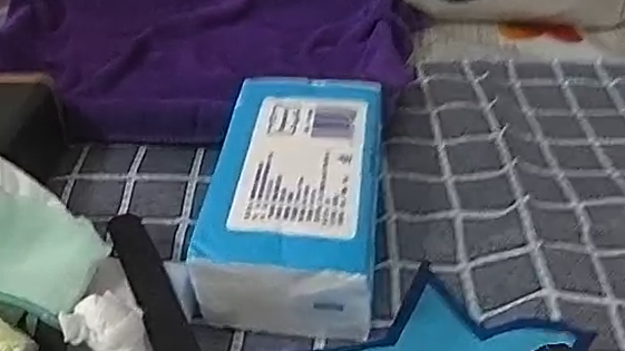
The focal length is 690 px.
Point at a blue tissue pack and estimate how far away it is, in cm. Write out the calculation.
Location: (282, 237)
Endpoints: (205, 200), (376, 212)
Span in the image = √((376 - 205)² + (212 - 200)²) = 171 px
Real span ≈ 8.8 cm
Depth = focal length · real span / span in the image = 690 · 8.8 / 171 = 35.5 cm
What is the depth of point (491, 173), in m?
0.43
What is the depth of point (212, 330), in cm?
35.8
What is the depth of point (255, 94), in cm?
42.9
